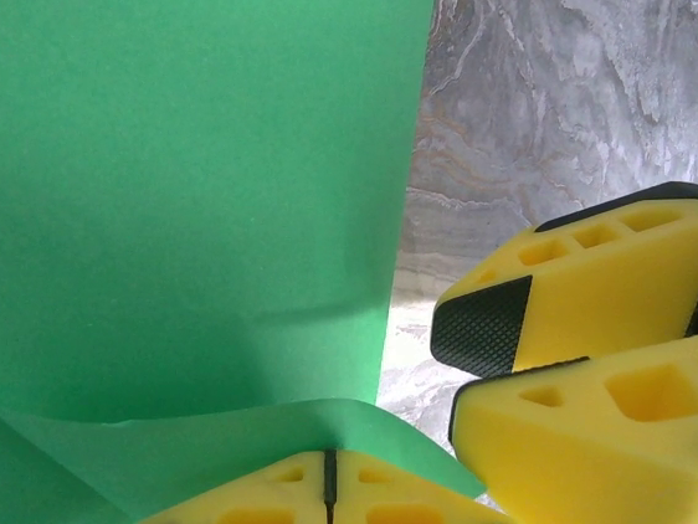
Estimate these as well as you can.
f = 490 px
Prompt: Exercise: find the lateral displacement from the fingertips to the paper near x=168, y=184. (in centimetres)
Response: left: 2.7 cm

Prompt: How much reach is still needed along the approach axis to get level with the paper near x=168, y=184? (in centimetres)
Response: 1.1 cm

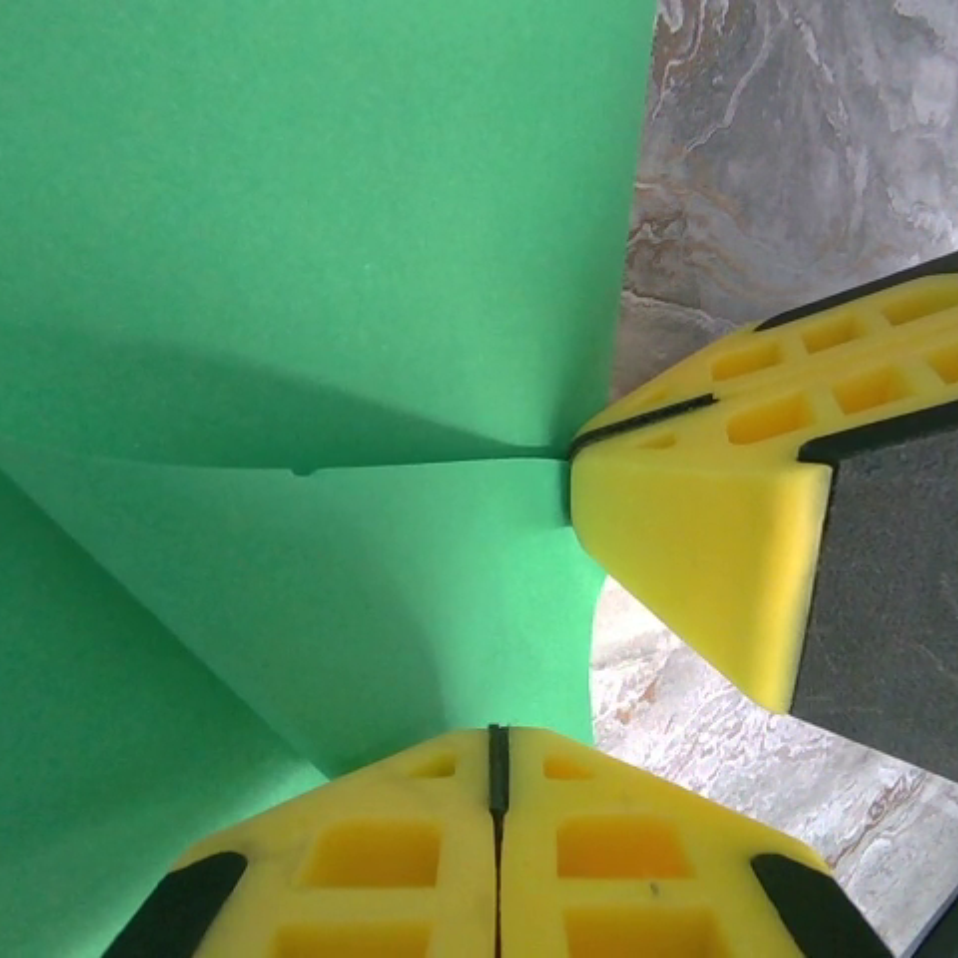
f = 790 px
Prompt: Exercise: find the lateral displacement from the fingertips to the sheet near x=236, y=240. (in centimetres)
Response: left: 2.8 cm

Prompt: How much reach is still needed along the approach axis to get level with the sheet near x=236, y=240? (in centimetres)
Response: 1.6 cm

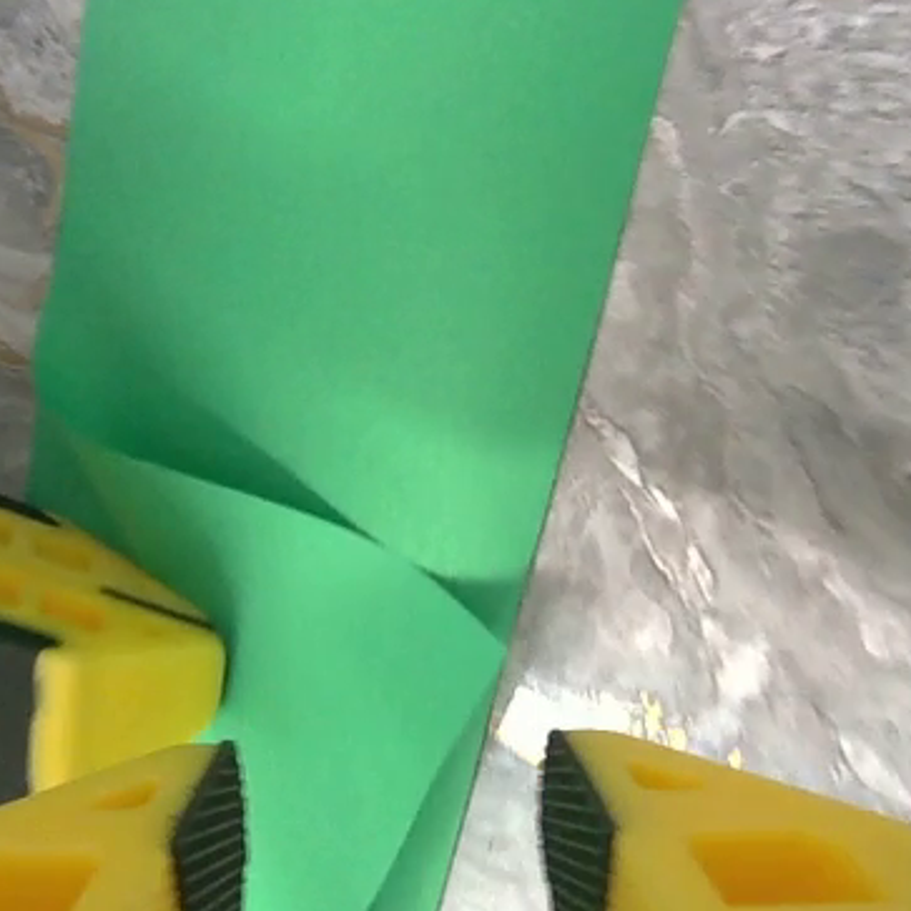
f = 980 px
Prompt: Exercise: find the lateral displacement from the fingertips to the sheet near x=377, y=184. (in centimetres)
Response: left: 0.1 cm

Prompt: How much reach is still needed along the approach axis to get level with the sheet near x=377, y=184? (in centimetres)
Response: 7.2 cm

